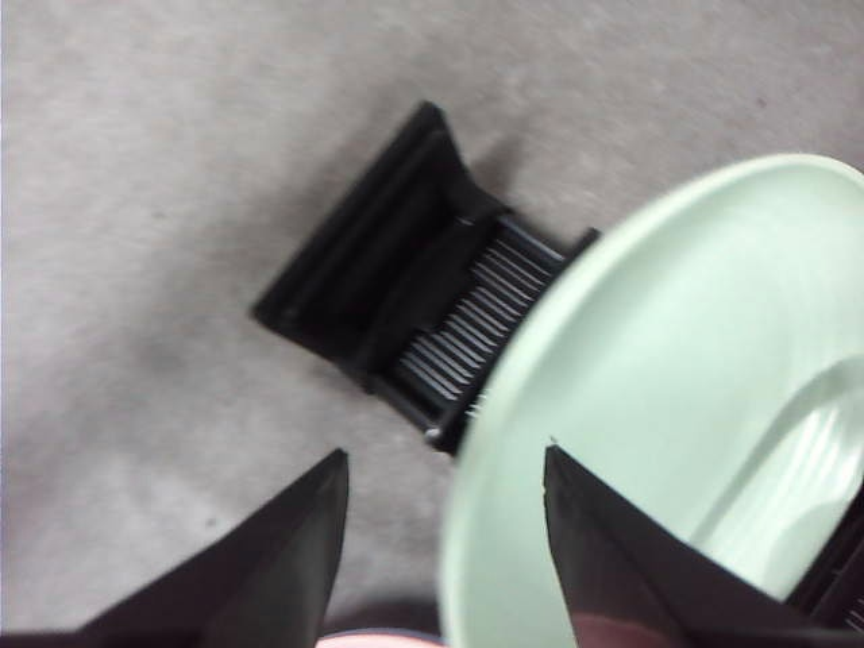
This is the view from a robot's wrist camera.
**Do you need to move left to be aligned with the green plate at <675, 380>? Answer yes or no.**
no

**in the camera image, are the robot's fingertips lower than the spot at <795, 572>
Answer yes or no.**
No.

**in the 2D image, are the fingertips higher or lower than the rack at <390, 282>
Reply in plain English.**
The fingertips are lower in the 2D image.

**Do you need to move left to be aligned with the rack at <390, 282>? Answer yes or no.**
yes

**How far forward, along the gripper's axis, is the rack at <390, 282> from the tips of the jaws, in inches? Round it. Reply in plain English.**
Along where the gripper points, the separation between its tips and the rack at <390, 282> is 7 inches.

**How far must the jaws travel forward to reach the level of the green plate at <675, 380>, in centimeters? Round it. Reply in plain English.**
The gripper's remaining advance to be level with the green plate at <675, 380> is 8 centimeters.

